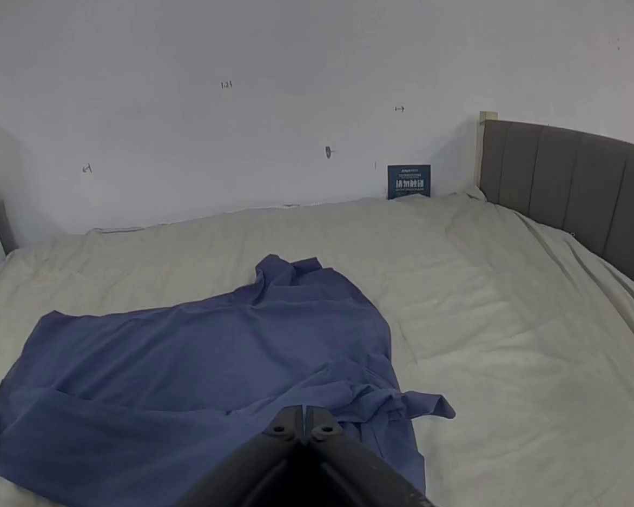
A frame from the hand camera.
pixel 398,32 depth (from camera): 91.3 cm
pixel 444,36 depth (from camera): 91.8 cm
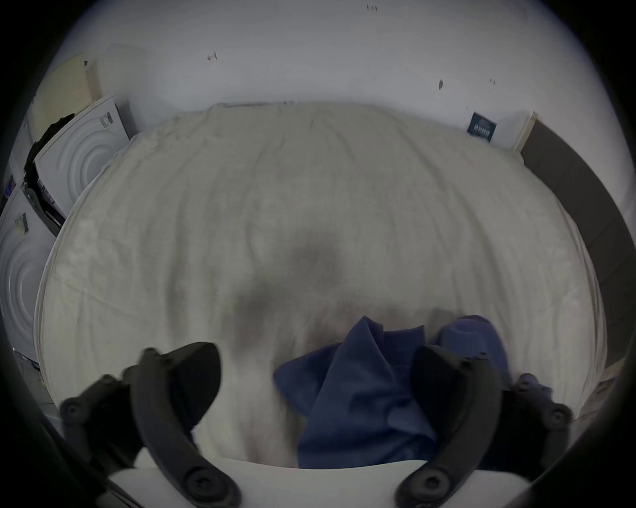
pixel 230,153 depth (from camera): 29.0 cm
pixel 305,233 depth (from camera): 19.3 cm
